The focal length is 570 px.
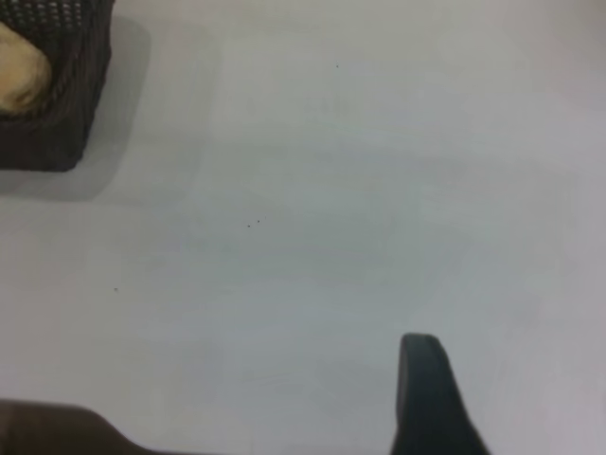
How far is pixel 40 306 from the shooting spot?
0.439 m

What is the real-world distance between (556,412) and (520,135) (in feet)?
0.780

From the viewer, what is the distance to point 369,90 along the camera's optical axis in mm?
533

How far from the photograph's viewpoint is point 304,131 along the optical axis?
0.513 metres

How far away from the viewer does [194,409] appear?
1.343 feet

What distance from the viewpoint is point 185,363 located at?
42.3cm

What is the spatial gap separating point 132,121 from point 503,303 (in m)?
0.348

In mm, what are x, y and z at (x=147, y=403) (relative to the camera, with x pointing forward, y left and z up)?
(410, 107, -121)

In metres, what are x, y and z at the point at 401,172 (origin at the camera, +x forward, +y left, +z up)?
(0.497, -0.089, 0.052)

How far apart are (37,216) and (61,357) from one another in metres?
0.121

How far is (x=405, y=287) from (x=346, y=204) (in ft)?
0.282

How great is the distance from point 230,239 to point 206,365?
0.336 ft

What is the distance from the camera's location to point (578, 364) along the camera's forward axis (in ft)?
1.403

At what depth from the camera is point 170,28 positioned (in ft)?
1.835

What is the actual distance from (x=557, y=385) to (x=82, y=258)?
0.370 m

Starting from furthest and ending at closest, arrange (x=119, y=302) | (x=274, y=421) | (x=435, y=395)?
(x=119, y=302)
(x=274, y=421)
(x=435, y=395)

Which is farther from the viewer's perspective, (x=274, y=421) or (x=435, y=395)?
(x=274, y=421)

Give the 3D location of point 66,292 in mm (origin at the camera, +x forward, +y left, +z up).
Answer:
(444, 177, -46)

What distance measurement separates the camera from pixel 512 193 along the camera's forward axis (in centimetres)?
48.8

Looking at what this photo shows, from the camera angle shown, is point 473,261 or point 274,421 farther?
point 473,261

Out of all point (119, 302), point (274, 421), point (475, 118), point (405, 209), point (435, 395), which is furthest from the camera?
point (475, 118)

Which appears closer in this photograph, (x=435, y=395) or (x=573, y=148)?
(x=435, y=395)

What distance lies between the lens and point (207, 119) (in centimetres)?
51.5
